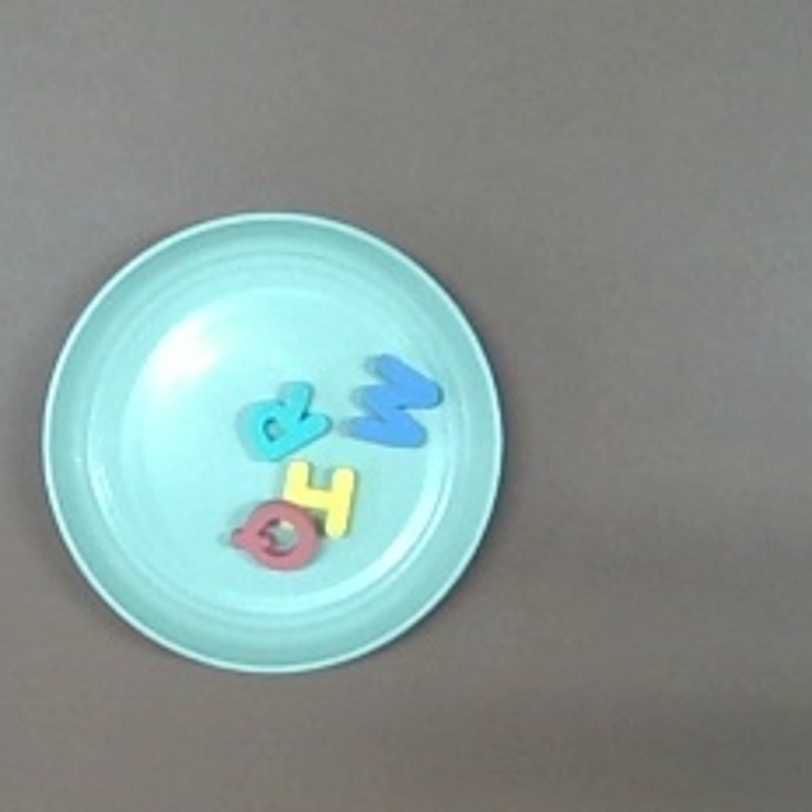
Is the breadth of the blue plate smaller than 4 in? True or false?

False

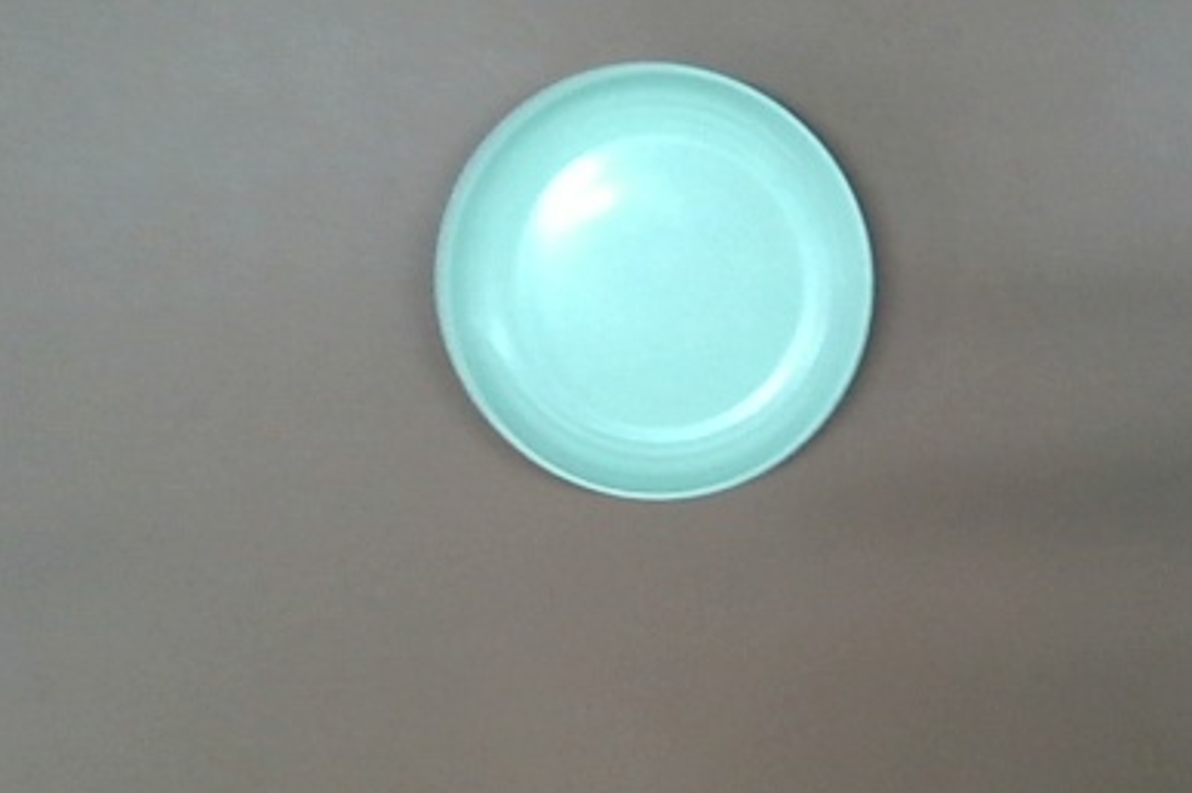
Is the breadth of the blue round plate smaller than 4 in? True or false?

False

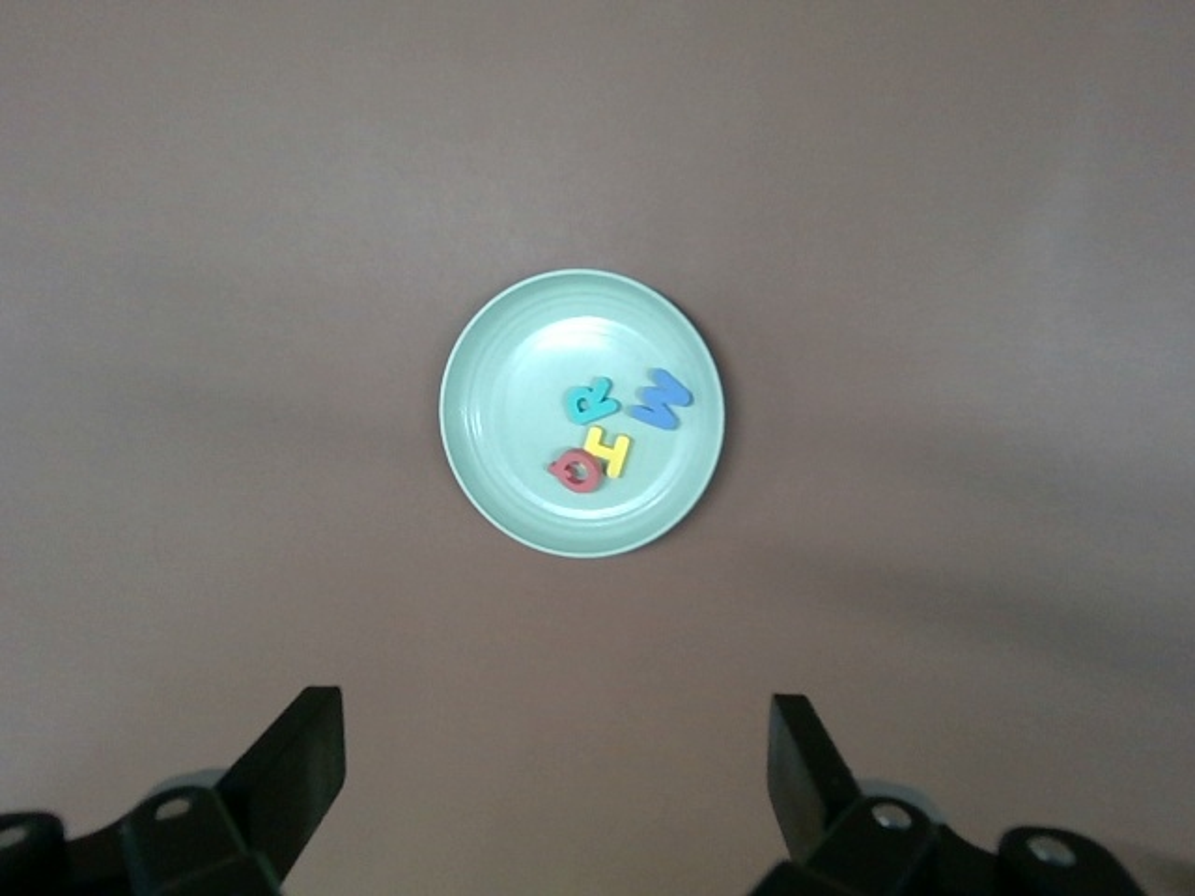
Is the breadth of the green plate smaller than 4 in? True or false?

False

